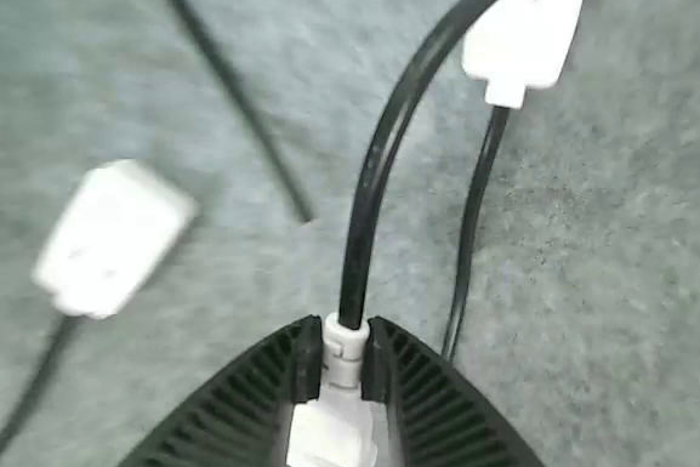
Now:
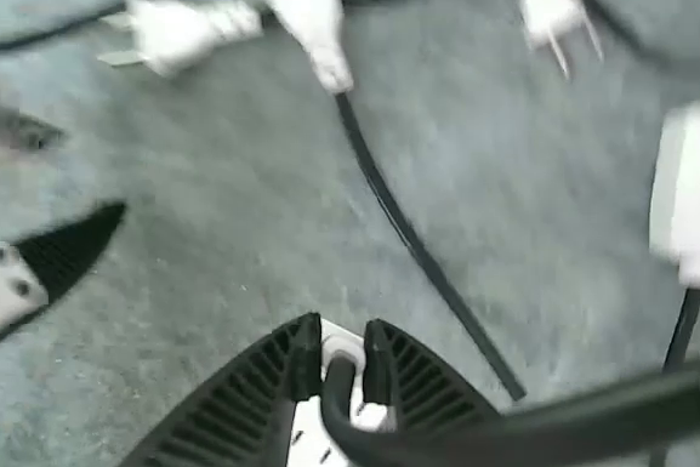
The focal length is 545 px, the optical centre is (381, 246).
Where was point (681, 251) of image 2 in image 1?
[485, 66]
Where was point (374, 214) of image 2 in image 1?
[160, 10]
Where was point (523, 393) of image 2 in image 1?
[311, 213]
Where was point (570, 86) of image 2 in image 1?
out of view
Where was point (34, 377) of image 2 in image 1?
out of view
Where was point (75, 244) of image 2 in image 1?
out of view
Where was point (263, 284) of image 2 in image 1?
[36, 89]
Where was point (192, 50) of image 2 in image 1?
out of view
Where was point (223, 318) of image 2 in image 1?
out of view
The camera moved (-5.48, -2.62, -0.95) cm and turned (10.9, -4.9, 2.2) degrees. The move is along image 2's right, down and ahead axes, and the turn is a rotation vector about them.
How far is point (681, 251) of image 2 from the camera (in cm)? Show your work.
In image 1: (485, 66)
Lens distortion: small
Corrected for the turn = (485, 66) rotated by (-10.9, 4.9, -2.2) degrees = (524, 169)
Shift in x = 524 − 681 = -157 px
Pixels from centre = 524 − 381 = 143 px
Depth = (focal length × move right − pixels from centre × move ahead) / shift = (545 × (-5.48) − 143 × (-0.95)) / (-157) = (-2986.6 − (-135.85)) / (-157) = -2850.75 / (-157) = 18.2 cm
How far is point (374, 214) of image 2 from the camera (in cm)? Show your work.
In image 1: (160, 10)
Lens distortion: small
Corrected for the turn = (160, 10) rotated by (-10.9, 4.9, -2.2) degrees = (217, 137)
Shift in x = 217 − 374 = -157 px
Pixels from centre = 217 − 381 = -164 px
Depth = (focal length × move right − pixels from centre × move ahead) / shift = (545 × (-5.48) − (-164) × (-0.95)) / (-157) = (-2986.6 − 155.8) / (-157) = -3142.4 / (-157) = 20.0 cm
